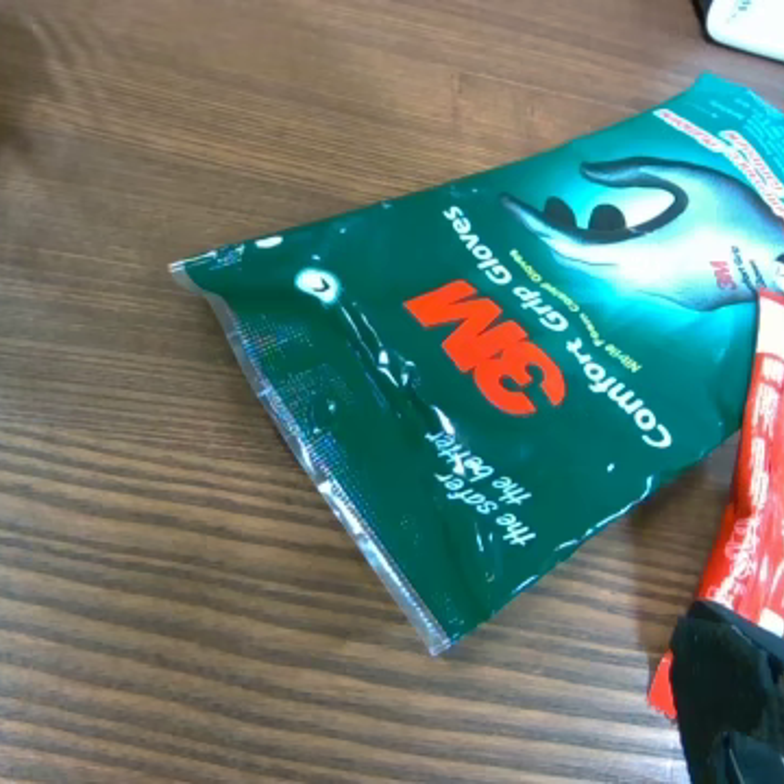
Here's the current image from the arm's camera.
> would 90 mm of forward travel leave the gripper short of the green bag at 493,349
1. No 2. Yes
2. Yes
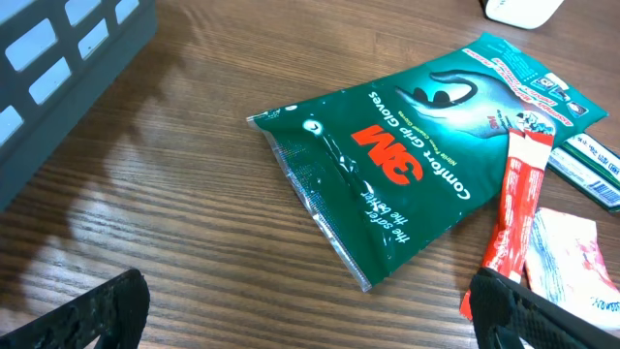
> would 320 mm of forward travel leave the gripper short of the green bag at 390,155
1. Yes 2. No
2. No
